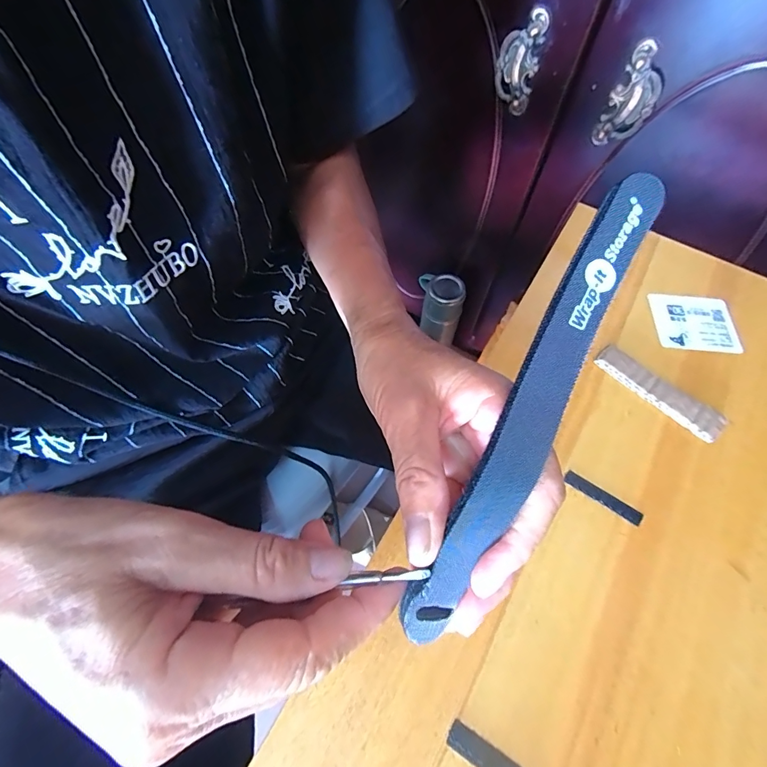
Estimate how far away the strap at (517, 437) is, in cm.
15.4
